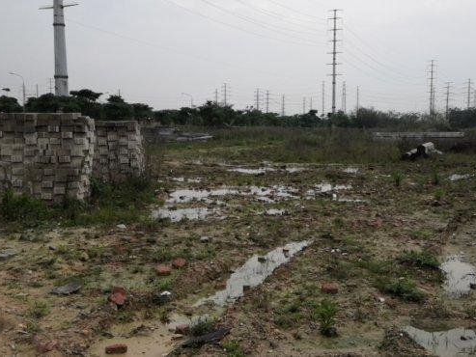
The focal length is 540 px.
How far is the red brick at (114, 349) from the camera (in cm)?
365.4
